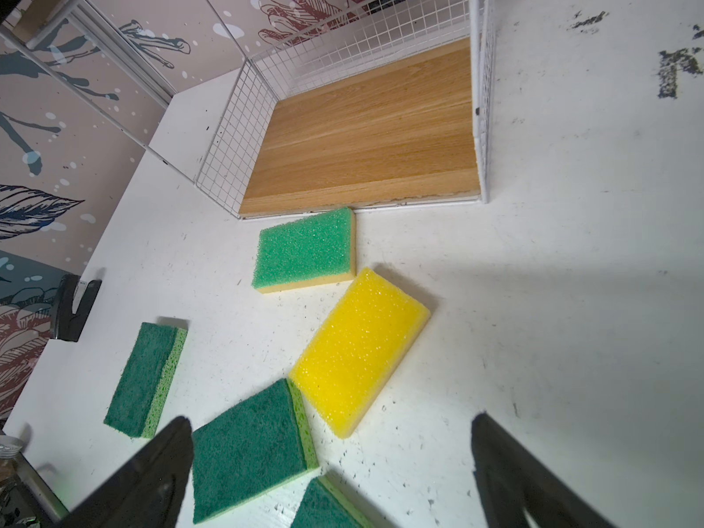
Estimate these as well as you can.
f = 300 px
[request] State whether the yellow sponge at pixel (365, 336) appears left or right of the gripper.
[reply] right
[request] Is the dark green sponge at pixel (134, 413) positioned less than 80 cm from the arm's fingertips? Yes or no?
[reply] yes
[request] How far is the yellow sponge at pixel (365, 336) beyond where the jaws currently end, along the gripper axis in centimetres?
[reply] approx. 12.9 cm
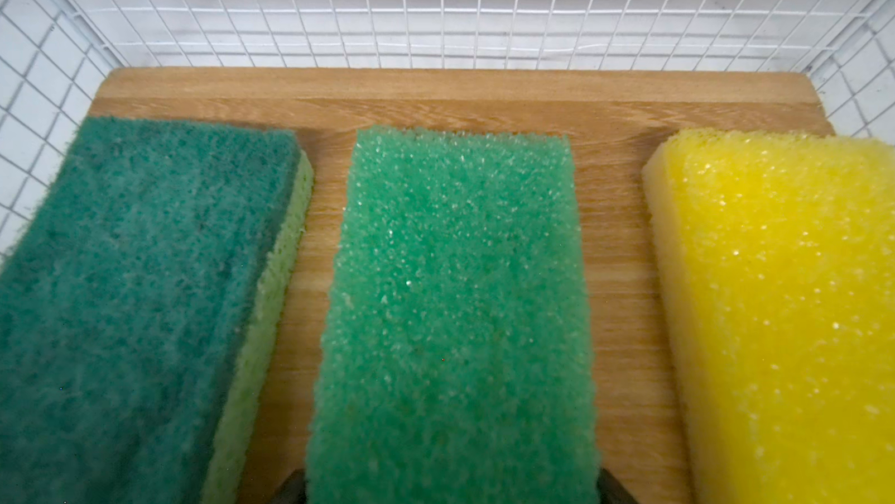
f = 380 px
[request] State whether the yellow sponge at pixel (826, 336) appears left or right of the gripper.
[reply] right
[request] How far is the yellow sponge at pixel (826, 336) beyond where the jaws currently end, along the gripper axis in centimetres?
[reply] approx. 1.4 cm
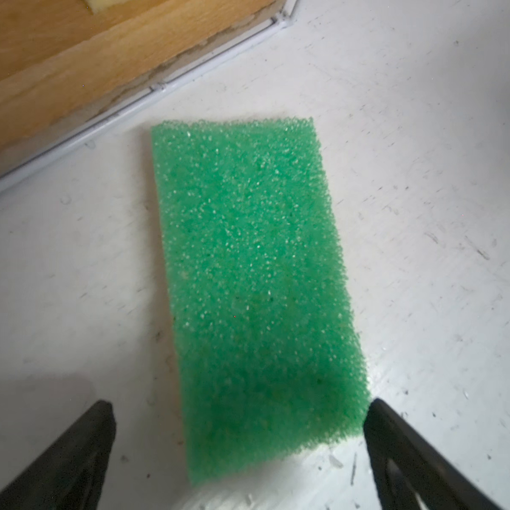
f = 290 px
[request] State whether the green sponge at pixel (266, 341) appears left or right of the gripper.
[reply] right
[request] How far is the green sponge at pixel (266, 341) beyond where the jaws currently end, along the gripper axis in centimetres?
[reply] approx. 2.2 cm
